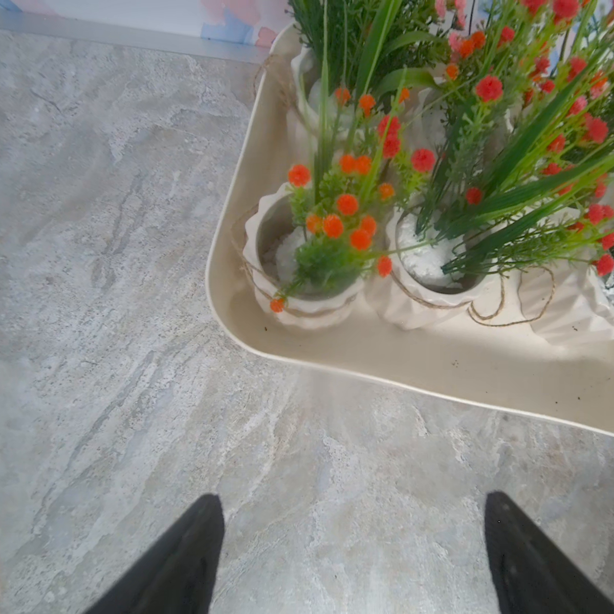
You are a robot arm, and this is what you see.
How far do I shift left or right to line up with the red-blossomed pot at 311,312? Reply in plain English.
=> 27 millimeters left, roughly.
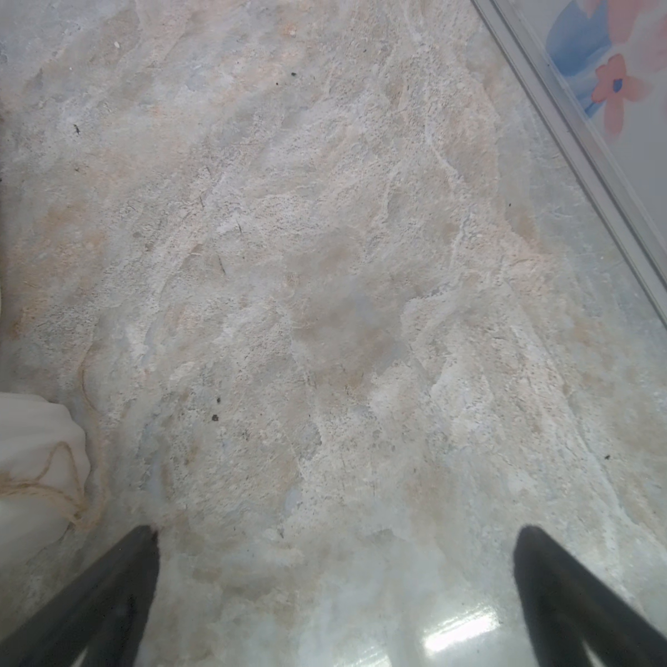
How far do I shift left or right to line up with the red-blossomed pot at 14,424? Reply in plain English.
=> 182 millimeters left, roughly.
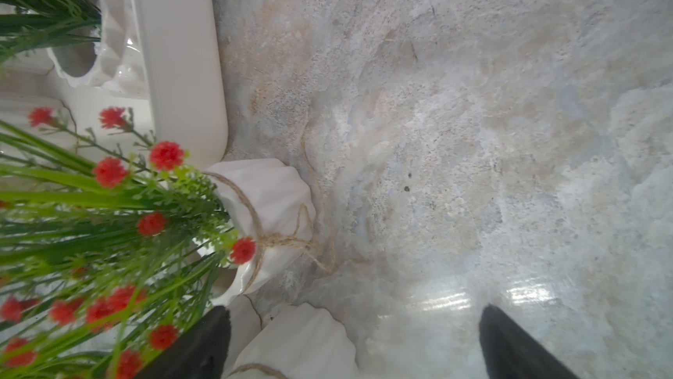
How far do I shift left or right to line up with the white ribbed pot at 105,63? Reply in plain English.
=> 188 millimeters left, roughly.
